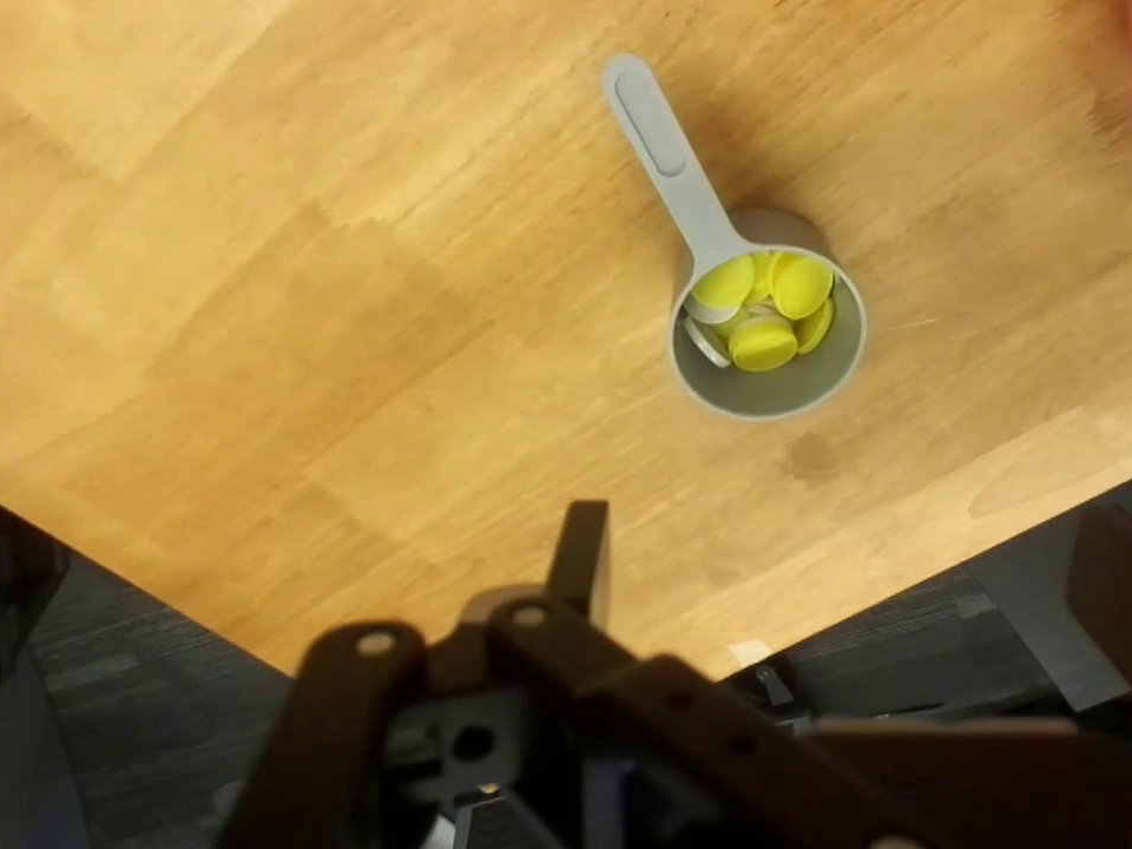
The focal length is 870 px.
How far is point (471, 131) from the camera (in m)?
0.371
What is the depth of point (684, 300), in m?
0.394
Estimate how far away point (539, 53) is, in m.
0.354
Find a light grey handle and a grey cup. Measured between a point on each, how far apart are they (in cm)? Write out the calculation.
Light grey handle: pixel (631, 90), depth ≈ 31.1 cm
Grey cup: pixel (778, 393), depth ≈ 40.2 cm
Gap in the image plane ≈ 12.3 cm
Depth gap = 40.2 - 31.1 = 9.1 cm
Straight-line distance = √(gap in the image plane² + depth gap²) = √(12.3² + 9.1²) = 15.3 cm
